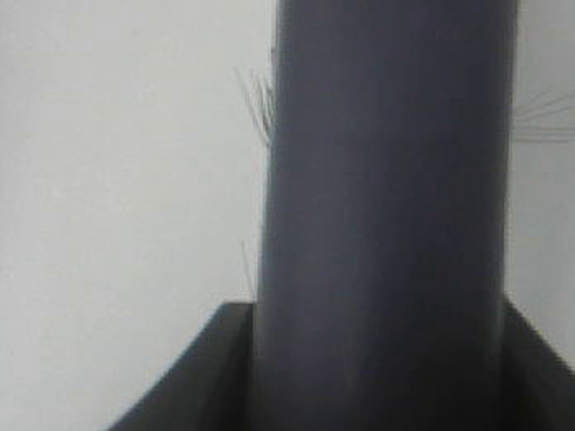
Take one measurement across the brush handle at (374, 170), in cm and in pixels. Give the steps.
True size ≈ 2.8 cm
Edges: (269, 165), (504, 177)
Size in the image = √((504 - 269)² + (177 - 165)²) = 235 px
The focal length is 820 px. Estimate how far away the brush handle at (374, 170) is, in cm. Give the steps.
Depth = focal length · true size / size in the image = 820 · 2.8 / 235 = 9.8 cm
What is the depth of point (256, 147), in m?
0.322
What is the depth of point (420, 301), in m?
0.090
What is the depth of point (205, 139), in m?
0.320
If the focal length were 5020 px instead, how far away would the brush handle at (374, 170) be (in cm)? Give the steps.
Depth = focal length · true size / size in the image = 5020 · 2.8 / 235 = 59.8 cm
